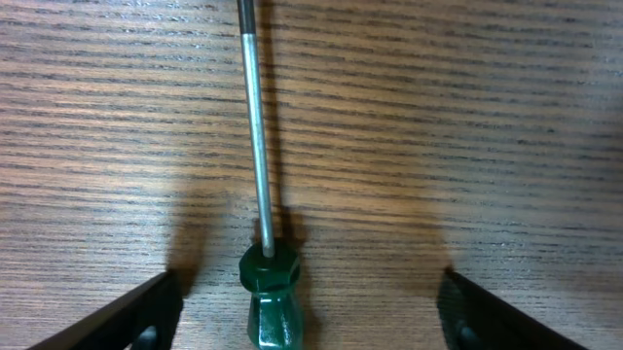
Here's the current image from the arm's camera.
The horizontal offset in the image from the tool tip to the green handle @ 269,273 is 1 cm to the left.
In my own camera frame, to point at the green handle @ 269,273 I have to go up.
